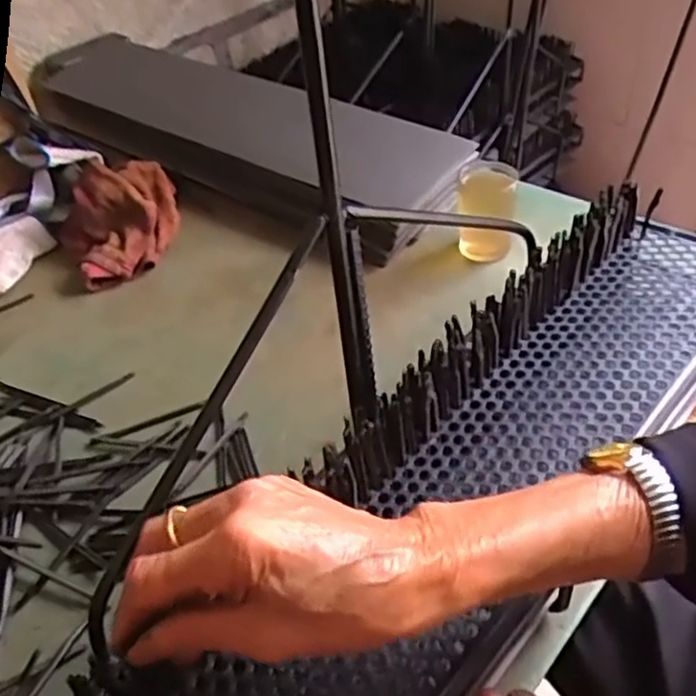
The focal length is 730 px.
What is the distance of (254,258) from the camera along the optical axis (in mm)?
787

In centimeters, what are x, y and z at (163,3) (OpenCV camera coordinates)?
(-33.0, -61.9, 130.3)

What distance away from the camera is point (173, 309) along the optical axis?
724 millimetres

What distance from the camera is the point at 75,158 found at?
0.815 metres

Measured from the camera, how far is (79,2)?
1.128 m

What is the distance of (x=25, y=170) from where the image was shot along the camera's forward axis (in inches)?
32.75

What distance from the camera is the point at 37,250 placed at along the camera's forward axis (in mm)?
815

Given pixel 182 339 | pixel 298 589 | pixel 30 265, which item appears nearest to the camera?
pixel 298 589

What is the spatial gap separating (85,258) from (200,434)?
29.3cm

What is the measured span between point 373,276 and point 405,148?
7.17 inches

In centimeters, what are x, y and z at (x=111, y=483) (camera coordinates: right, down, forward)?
(-18.1, 10.3, 55.5)

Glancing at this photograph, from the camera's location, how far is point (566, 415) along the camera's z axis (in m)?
0.459

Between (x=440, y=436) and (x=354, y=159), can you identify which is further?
(x=354, y=159)

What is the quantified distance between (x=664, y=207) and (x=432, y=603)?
1.760 m

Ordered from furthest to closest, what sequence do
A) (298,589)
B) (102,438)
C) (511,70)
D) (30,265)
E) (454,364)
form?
(511,70)
(30,265)
(102,438)
(454,364)
(298,589)

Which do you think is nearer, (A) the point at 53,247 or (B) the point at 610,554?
(B) the point at 610,554

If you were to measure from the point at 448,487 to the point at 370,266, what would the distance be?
0.366m

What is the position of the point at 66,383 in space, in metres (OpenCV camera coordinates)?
(-0.255, 0.032, 0.657)

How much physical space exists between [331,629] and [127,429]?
37.6 cm

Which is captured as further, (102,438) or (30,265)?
(30,265)

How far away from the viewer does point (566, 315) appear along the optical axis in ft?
1.762

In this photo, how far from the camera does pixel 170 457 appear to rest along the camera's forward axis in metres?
0.582
